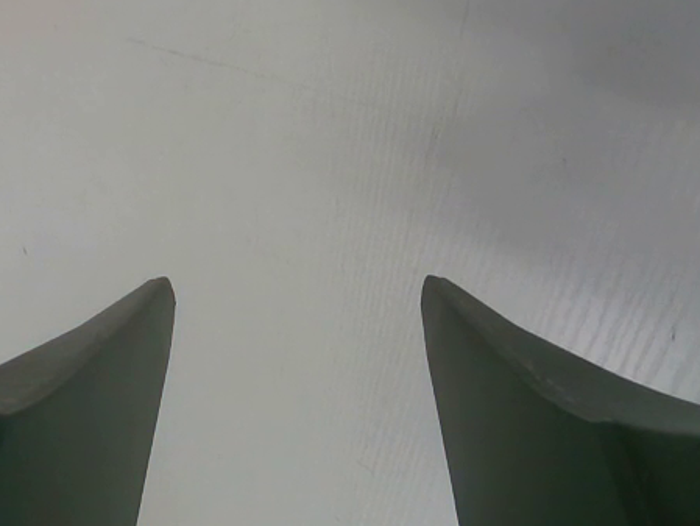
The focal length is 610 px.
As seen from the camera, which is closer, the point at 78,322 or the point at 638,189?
the point at 638,189

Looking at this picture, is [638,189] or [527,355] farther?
[638,189]

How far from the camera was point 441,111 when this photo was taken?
251 mm

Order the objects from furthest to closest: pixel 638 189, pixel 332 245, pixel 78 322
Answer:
pixel 78 322 > pixel 332 245 > pixel 638 189

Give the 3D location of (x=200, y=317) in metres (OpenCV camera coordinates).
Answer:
(-0.087, 0.031, 0.356)

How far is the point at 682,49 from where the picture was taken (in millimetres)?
206

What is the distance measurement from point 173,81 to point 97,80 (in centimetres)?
6.6

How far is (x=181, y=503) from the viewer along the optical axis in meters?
0.42

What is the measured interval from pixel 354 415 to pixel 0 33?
0.34 m

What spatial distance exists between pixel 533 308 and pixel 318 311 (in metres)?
0.10

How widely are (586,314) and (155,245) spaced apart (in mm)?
239

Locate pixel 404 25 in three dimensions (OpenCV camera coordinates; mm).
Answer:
(23, -99, 249)

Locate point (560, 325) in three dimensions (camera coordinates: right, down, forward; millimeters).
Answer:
(84, 24, 252)

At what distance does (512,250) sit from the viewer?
0.827 ft

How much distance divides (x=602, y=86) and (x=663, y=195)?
0.04 metres

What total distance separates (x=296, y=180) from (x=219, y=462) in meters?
0.20

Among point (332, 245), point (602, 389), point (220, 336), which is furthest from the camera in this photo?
point (220, 336)

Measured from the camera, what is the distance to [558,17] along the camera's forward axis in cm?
22.1

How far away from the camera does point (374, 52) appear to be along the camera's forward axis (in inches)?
10.17

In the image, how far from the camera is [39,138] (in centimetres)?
39.3

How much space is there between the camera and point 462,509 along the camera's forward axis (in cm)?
12.4

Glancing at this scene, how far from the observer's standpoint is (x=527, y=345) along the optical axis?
0.10 metres

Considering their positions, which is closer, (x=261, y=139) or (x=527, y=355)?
(x=527, y=355)
